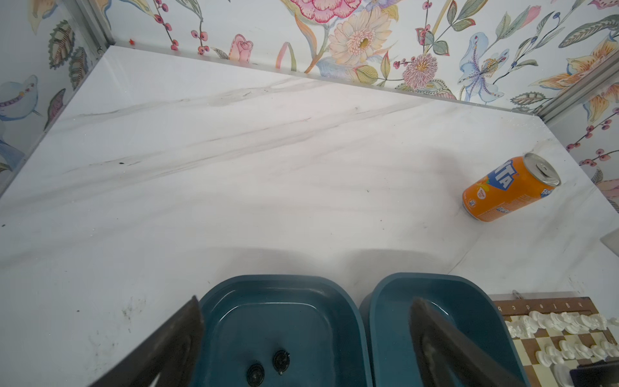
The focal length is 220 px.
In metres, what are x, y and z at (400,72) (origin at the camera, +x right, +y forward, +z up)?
(0.244, 0.565, 0.282)

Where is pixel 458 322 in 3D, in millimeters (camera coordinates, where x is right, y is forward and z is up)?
(201, 286, -166)

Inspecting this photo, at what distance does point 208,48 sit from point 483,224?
2.156 feet

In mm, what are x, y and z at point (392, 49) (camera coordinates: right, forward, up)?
(208, 523, 312)

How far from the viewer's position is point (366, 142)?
0.440 m

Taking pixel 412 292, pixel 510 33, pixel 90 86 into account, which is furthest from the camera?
pixel 510 33

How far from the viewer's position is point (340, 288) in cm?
22.4

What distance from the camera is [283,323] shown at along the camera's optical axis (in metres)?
0.254

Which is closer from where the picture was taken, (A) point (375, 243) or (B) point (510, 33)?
(A) point (375, 243)

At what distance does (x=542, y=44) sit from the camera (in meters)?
0.534

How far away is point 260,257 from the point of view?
28.8cm

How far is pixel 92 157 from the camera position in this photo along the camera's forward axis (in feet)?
1.014

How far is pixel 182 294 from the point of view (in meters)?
0.251

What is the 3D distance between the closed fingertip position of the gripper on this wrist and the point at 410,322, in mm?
46

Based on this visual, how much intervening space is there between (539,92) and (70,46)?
115.0cm

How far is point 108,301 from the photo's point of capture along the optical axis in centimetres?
23.4

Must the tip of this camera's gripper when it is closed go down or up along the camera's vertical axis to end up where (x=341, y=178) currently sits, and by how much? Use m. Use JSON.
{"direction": "up", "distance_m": 0.066}

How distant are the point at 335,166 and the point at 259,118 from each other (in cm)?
16.7

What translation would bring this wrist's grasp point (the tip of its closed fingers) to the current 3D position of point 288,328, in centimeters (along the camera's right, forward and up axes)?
(-2.0, 15.8, -10.2)

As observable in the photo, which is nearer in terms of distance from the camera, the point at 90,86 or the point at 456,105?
the point at 90,86

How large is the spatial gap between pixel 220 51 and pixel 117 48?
19.2cm

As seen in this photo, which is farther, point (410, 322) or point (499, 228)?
point (499, 228)

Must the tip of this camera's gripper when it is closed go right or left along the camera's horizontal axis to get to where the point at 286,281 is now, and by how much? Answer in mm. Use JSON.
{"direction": "left", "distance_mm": 20}

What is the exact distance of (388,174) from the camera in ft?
1.337

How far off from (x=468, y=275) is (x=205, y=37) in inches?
25.81

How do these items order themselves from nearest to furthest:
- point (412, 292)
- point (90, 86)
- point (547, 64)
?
1. point (412, 292)
2. point (90, 86)
3. point (547, 64)

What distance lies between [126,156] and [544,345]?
0.632 m
